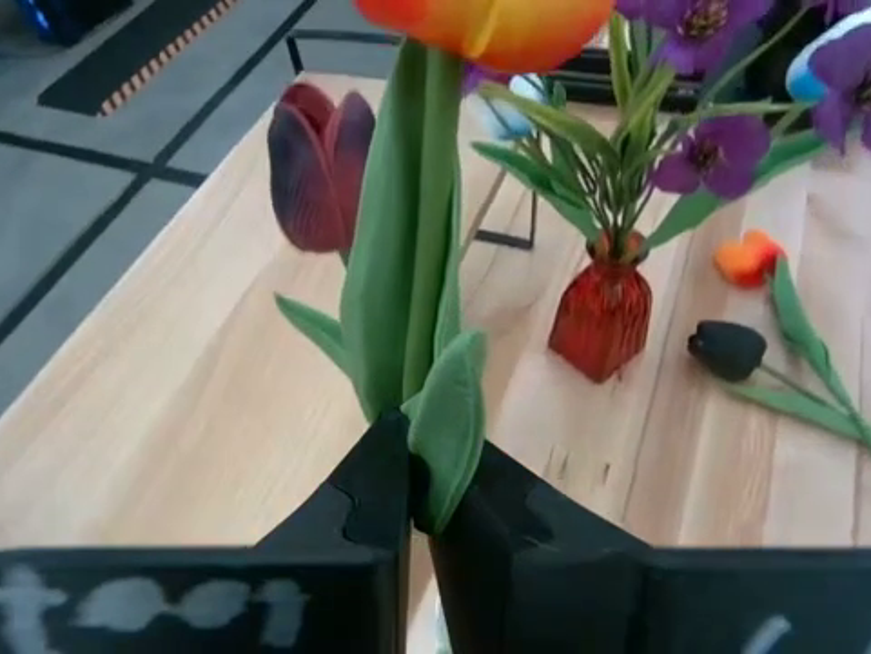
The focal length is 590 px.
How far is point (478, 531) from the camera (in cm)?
7.0
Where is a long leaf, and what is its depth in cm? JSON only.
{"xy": [445, 436], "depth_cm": 8.8}
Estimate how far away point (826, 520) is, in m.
0.35
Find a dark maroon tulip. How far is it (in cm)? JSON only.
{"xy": [320, 133], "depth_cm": 15.6}
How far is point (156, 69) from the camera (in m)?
2.44
